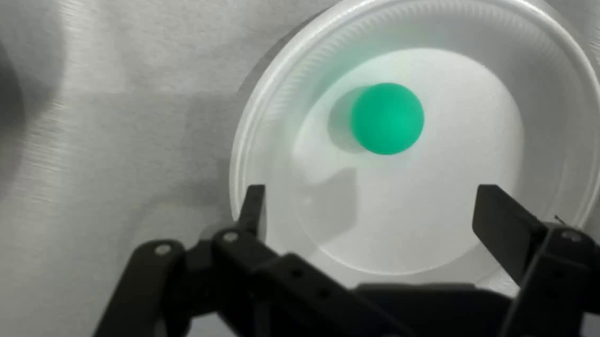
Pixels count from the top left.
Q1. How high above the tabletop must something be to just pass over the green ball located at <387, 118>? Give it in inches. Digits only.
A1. 1.7

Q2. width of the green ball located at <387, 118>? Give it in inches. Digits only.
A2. 1.5

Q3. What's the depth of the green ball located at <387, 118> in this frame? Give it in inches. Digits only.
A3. 7.8

